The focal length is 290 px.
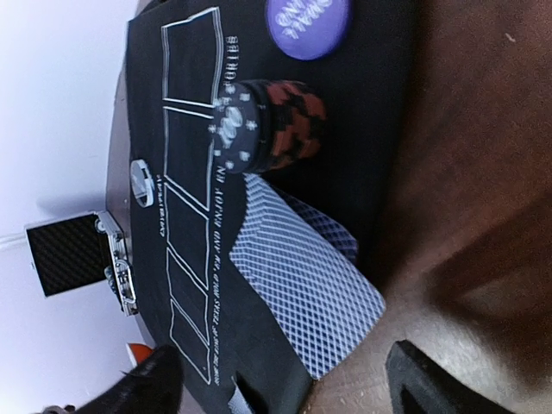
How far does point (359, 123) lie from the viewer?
0.11 meters

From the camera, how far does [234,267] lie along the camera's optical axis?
200 millimetres

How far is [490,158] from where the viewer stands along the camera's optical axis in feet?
0.25

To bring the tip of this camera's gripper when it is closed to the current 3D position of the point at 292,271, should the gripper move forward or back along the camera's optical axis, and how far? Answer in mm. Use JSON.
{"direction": "forward", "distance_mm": 40}

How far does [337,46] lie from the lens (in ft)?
0.35

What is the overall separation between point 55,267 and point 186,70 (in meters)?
0.70

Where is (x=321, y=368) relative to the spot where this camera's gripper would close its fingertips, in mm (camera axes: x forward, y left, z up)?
(21, -16, -17)

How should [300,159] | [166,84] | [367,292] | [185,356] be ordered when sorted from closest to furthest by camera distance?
[367,292], [300,159], [166,84], [185,356]

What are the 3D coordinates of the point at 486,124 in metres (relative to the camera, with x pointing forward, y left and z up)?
(0.076, -0.066, 0.026)

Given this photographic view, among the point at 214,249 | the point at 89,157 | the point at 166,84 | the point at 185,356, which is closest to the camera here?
the point at 214,249

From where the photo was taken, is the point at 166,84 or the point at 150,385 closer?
the point at 150,385

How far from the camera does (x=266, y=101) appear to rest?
0.10 m

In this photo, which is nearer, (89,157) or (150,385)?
(150,385)

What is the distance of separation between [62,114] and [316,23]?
557mm

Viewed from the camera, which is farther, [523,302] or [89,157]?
[89,157]

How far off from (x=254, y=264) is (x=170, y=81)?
0.599 feet

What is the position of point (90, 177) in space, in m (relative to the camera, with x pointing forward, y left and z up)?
(0.623, 0.474, 0.069)

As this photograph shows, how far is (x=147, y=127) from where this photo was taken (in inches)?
11.83

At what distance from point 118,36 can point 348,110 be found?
0.46m

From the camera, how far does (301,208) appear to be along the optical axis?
12.9cm

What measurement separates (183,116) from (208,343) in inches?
8.72

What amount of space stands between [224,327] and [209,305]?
0.03 meters

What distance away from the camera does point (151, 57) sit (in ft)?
0.84

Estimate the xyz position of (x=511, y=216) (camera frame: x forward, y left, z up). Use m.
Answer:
(0.073, -0.074, -0.004)

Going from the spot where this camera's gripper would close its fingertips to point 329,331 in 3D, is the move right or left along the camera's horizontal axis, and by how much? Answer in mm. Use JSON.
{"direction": "right", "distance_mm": 18}

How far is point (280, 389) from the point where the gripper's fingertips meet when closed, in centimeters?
11.8

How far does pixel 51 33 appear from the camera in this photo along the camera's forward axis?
0.30 m
